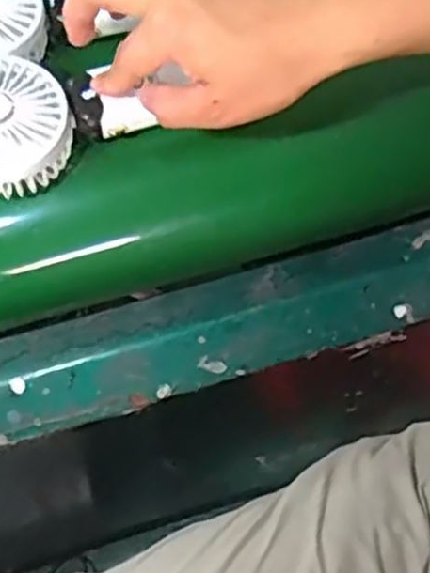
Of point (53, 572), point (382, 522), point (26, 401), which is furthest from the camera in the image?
point (53, 572)

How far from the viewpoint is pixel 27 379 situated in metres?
0.590

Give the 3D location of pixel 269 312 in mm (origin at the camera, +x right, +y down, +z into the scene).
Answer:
(46, 23, 607)

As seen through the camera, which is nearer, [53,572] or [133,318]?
[133,318]

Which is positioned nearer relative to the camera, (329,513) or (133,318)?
(329,513)

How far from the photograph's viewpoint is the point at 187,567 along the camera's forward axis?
474mm

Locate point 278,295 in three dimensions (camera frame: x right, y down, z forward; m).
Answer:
(0.054, 0.009, 0.610)

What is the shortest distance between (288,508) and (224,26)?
0.312 m

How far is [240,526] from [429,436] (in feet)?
0.518

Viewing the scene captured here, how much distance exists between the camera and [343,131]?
0.537 meters

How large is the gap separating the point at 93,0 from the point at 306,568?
1.219 ft

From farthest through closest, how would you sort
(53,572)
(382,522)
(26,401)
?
(53,572)
(26,401)
(382,522)

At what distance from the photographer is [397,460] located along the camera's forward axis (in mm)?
512

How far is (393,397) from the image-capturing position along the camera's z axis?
2.985 ft

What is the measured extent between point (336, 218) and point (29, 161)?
9.59 inches

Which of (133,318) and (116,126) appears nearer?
(116,126)

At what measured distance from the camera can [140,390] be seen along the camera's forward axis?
598 millimetres

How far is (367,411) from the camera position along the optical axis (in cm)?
91.0

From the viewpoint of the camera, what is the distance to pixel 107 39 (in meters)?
0.547

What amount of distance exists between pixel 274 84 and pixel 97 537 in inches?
34.04

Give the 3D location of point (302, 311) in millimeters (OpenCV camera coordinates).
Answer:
(74, 22, 607)

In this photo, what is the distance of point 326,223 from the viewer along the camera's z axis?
597mm

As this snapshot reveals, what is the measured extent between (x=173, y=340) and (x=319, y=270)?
0.447ft
